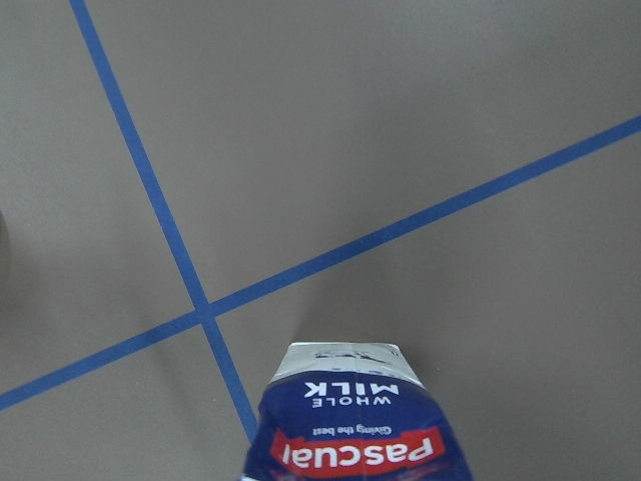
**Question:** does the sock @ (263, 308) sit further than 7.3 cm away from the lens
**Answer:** I can't find the sock in this picture.

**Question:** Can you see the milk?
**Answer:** Yes

